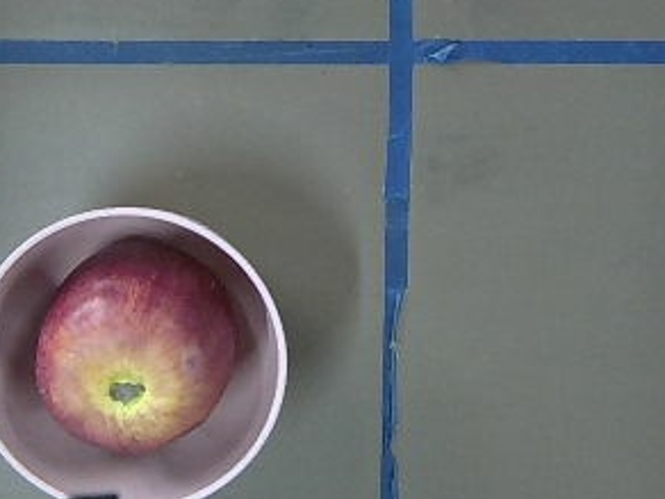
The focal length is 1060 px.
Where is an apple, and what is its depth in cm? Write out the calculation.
Pixel: (140, 336)
Opposite edges: (90, 441), (184, 253)
Apparent span = sqrt((184 - 90)^2 + (441 - 253)^2) = 210 px
Actual span: about 7.7 cm
Depth = focal length * actual span / apparent span = 1060 * 7.7 / 210 = 38.9 cm
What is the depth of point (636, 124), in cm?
44.1
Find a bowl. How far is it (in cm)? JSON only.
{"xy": [176, 477], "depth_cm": 42.0}
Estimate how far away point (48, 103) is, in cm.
43.7
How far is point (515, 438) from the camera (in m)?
0.459
